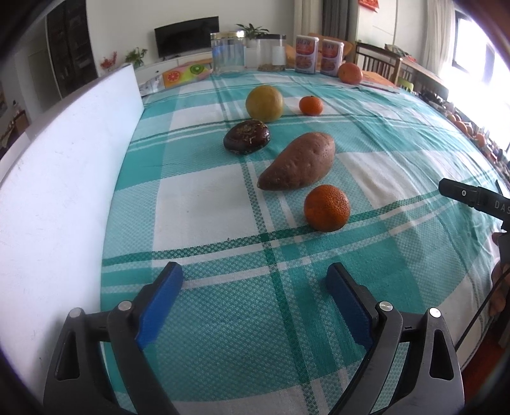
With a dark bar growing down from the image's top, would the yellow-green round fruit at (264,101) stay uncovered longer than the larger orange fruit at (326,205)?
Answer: no
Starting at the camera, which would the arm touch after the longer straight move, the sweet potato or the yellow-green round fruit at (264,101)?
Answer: the yellow-green round fruit
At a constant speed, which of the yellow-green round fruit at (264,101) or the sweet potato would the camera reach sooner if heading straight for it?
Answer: the sweet potato
